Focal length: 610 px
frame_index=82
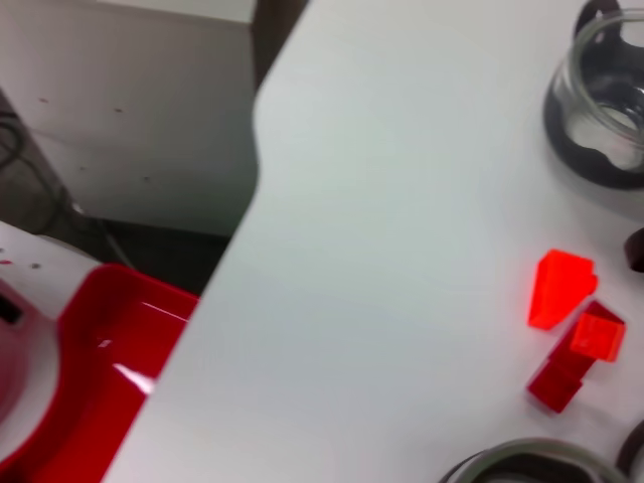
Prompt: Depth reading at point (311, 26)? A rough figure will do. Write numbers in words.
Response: Thirty-four centimetres

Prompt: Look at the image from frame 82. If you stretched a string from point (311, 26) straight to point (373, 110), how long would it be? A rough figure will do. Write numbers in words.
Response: Six centimetres

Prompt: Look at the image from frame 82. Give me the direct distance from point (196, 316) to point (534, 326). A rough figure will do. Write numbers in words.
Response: Fifteen centimetres

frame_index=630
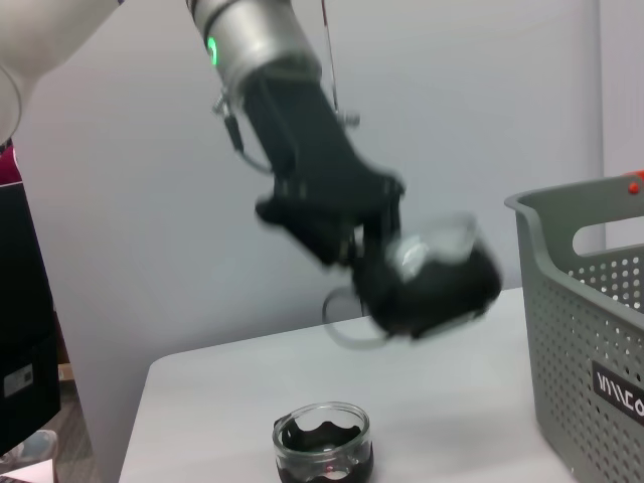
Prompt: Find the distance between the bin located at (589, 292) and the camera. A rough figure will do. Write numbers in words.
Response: Thirty-six centimetres

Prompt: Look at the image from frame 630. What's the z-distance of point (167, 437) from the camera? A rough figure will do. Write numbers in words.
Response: Fifty-nine centimetres

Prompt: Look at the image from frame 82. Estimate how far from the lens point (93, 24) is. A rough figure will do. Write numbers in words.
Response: Sixty-five centimetres

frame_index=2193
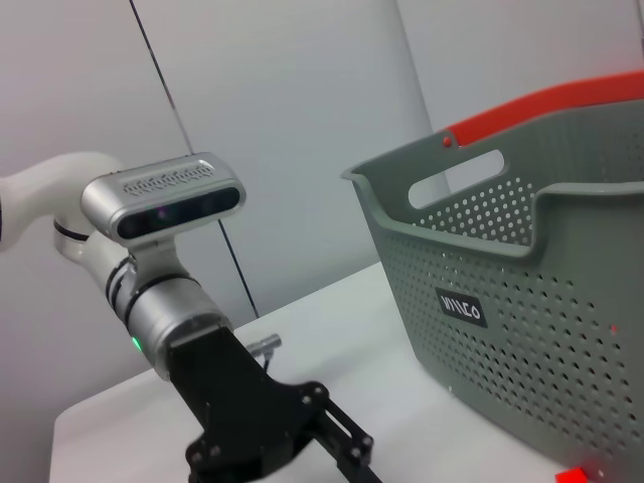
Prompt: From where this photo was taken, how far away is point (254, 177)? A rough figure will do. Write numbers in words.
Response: Eighty-six centimetres

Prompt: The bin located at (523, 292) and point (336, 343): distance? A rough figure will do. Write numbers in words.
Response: Thirty-seven centimetres

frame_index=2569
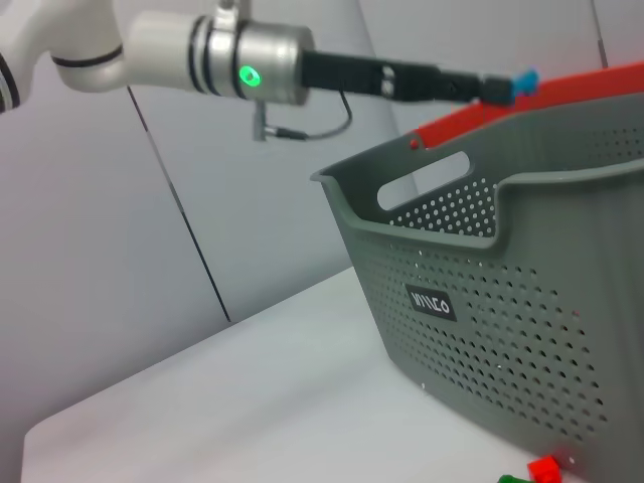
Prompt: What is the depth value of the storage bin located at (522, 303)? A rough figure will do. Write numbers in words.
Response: Thirty-three centimetres

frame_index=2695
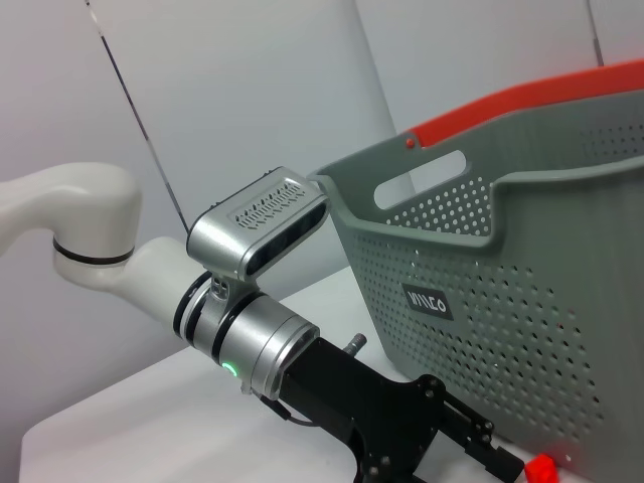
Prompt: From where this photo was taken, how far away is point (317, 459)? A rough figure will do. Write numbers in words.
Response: Forty-eight centimetres

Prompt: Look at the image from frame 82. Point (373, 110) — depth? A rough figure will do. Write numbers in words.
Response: Thirty-one centimetres

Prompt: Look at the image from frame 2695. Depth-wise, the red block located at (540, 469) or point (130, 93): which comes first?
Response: The red block located at (540, 469)

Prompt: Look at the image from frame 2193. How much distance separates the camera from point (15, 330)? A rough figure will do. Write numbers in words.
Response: Seventy-seven centimetres

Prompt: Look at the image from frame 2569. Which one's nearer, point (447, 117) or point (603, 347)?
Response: Point (603, 347)

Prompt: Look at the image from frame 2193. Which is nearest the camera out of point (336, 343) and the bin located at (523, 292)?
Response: The bin located at (523, 292)

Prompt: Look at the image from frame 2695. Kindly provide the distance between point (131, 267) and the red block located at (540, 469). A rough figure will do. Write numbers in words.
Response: Thirty-two centimetres

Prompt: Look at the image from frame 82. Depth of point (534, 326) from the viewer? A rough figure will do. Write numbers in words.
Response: Twenty-seven centimetres

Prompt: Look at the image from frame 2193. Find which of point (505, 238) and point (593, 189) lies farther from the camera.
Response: Point (505, 238)

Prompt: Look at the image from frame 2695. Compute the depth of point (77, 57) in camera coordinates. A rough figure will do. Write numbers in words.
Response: Seventy-seven centimetres

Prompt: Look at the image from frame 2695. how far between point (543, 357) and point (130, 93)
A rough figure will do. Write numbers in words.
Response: Sixty-five centimetres

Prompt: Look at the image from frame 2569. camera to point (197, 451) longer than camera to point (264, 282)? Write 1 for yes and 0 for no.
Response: 0

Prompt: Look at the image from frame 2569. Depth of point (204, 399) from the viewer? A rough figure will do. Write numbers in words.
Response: Sixty-six centimetres

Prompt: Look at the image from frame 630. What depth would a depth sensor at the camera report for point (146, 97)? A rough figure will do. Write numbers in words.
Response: Seventy-five centimetres

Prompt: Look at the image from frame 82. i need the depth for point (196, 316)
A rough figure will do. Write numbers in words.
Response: Twenty-six centimetres

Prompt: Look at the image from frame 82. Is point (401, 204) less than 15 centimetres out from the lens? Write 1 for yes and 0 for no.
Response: 0

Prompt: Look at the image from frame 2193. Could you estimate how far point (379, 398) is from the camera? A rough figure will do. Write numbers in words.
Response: Fifty-four centimetres

